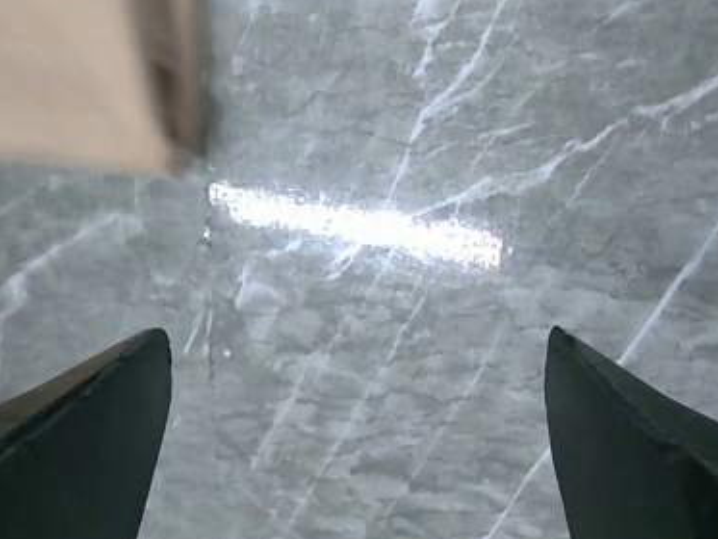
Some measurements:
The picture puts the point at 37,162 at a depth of 35 centimeters.
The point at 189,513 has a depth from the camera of 39 centimeters.
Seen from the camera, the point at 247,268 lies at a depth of 33 centimeters.
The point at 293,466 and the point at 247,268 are 10 centimeters apart.
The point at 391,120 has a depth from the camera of 28 centimeters.
